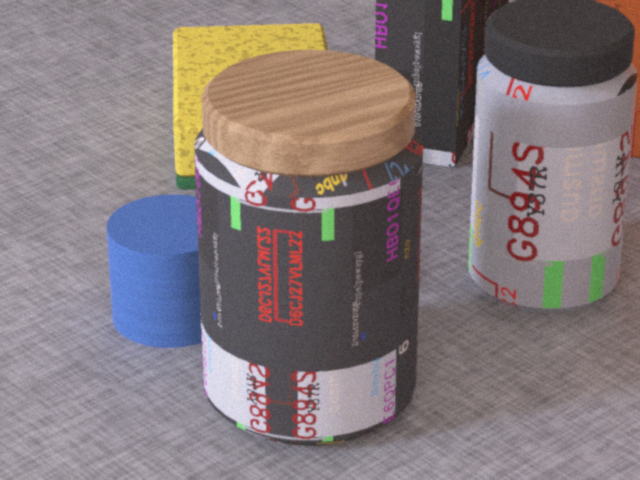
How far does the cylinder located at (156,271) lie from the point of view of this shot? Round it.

Its depth is about 69 centimetres.

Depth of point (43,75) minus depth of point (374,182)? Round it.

Point (43,75) is 32 centimetres farther back.

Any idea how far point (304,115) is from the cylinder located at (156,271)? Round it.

About 12 centimetres.

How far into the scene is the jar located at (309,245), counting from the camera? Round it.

Depth: 61 centimetres.

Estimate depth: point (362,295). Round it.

About 62 centimetres from the camera.

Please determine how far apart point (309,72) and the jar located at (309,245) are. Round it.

It's about 7 centimetres.

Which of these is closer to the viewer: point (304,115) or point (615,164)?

Point (304,115) is nearer the lens.

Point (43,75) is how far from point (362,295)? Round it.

roughly 36 centimetres

